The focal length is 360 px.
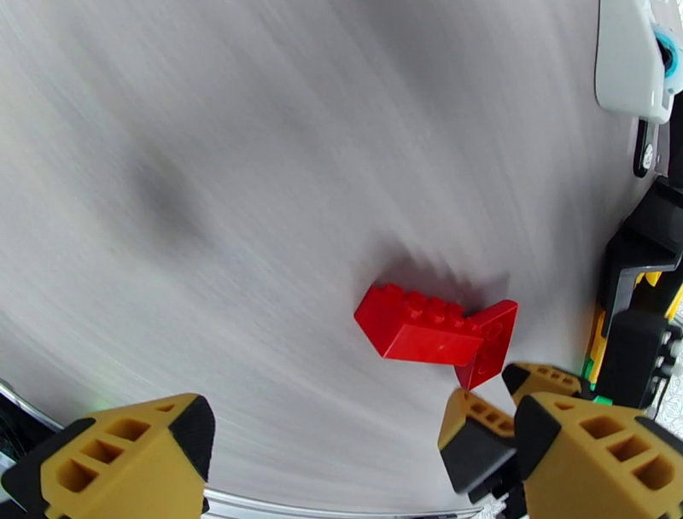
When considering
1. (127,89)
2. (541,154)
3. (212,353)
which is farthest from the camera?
(541,154)

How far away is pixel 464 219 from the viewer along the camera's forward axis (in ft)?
0.58

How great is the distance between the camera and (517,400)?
233 millimetres

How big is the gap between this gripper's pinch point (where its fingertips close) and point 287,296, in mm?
77

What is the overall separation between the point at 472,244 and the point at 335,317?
0.273 feet

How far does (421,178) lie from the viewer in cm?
15.5

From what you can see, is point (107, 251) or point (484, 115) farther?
point (484, 115)

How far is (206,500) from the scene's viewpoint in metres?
0.20

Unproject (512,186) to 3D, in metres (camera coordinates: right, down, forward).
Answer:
(0.087, -0.036, 0.181)

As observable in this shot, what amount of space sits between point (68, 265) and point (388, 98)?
14.4cm

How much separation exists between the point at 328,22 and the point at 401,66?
0.04 meters

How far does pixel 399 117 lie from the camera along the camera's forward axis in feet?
0.45

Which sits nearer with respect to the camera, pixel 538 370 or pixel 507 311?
pixel 507 311

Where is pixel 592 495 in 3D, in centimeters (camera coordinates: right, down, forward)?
(5.1, 5.2, 4.7)

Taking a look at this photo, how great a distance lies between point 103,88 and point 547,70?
0.21 meters

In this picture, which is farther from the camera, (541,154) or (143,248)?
(541,154)

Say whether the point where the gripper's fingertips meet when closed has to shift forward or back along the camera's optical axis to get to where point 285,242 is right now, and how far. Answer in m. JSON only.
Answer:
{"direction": "forward", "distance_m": 0.052}

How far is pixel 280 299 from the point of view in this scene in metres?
0.15

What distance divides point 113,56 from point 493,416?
0.811 ft

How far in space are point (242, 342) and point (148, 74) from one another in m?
0.12

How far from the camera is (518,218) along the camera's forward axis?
0.641 ft

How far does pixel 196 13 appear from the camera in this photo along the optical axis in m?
0.09

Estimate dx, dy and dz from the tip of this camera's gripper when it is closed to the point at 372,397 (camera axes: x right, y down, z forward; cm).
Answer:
(1.0, 4.4, 12.4)

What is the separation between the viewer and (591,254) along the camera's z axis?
26.3 cm

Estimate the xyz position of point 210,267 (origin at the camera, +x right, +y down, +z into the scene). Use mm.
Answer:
(-56, 6, 133)

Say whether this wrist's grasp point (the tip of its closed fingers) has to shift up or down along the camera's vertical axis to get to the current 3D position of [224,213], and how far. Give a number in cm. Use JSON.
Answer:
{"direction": "up", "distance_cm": 6.2}

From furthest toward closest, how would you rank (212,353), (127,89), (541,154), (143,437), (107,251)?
1. (541,154)
2. (212,353)
3. (107,251)
4. (127,89)
5. (143,437)
